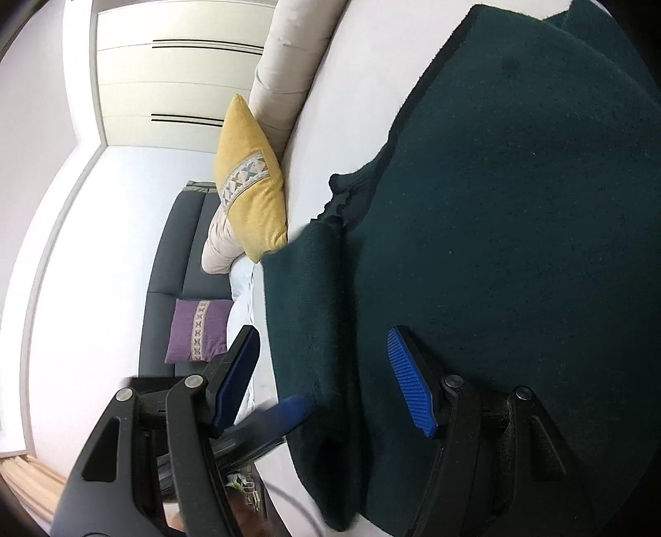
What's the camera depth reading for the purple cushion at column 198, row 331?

Approx. 121.9 cm

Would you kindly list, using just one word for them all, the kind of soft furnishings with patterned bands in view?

Cushions

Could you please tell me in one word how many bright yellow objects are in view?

One

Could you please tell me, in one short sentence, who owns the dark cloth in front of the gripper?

Sorry, I can't tell who owns it from the photo.

